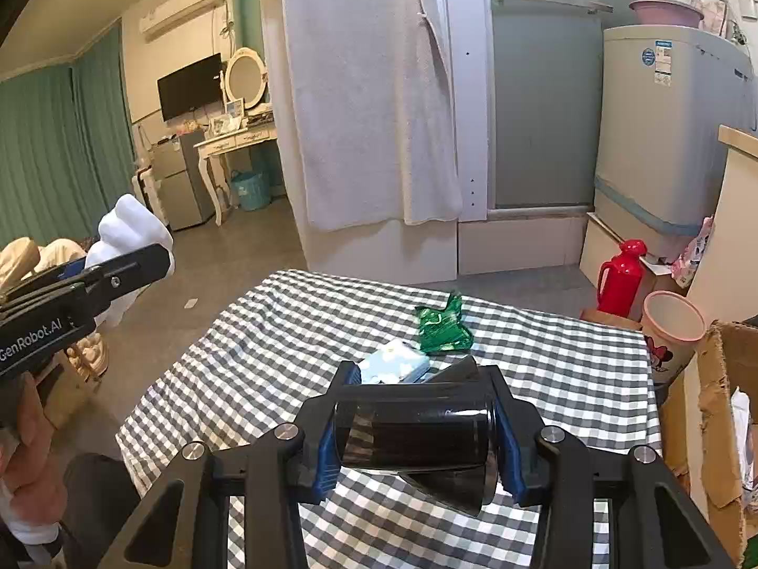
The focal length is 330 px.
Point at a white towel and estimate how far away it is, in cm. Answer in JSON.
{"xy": [368, 82], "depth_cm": 86.6}
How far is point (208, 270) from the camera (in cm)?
168.3
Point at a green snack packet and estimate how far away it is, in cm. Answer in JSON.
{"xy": [444, 323], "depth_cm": 36.9}
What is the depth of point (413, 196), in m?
1.089
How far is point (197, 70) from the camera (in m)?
1.763
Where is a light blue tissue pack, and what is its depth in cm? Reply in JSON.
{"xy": [394, 363], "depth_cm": 32.9}
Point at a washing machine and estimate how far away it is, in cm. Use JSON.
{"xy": [677, 134], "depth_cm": 62.5}
